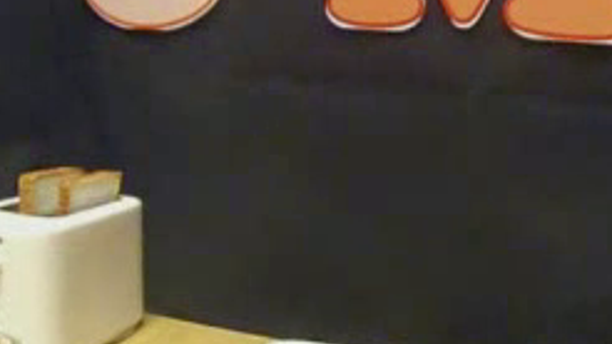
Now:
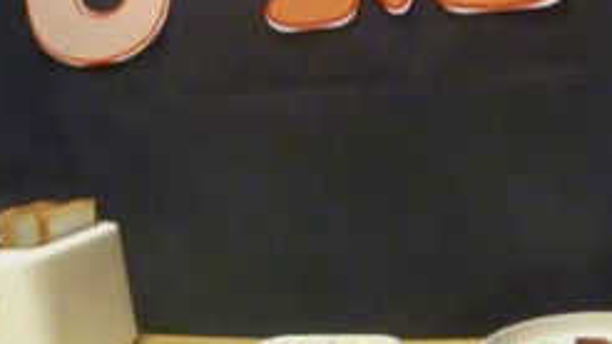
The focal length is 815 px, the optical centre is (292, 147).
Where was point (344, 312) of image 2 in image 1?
[357, 325]
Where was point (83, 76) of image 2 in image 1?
[127, 40]
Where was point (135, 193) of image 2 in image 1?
[163, 168]
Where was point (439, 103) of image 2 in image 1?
[488, 126]
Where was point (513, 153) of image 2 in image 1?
[555, 186]
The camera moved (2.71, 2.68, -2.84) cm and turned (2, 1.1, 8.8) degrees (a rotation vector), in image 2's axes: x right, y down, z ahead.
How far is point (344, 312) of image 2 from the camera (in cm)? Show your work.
Same point in image 1: (357, 325)
Lens distortion: too large to triangulate
Depth ≈ 93.1 cm
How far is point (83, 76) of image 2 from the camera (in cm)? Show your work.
Same point in image 1: (127, 40)
Lens distortion: too large to triangulate
Depth ≈ 105.8 cm
